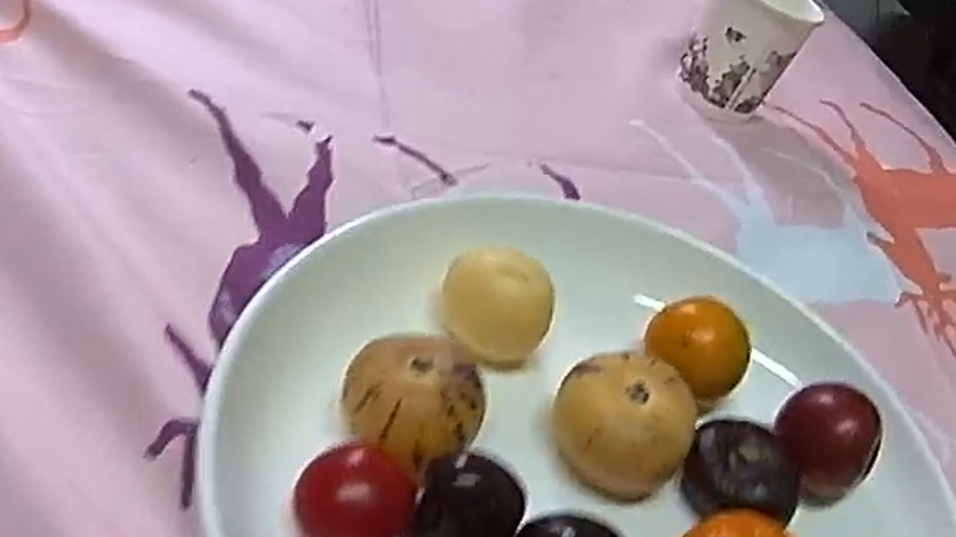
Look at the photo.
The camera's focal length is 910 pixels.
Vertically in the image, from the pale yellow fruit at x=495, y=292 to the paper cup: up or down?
up
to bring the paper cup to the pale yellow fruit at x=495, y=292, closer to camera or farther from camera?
closer
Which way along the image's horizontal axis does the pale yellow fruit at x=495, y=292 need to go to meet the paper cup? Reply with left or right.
right
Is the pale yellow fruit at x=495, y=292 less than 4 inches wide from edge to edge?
yes
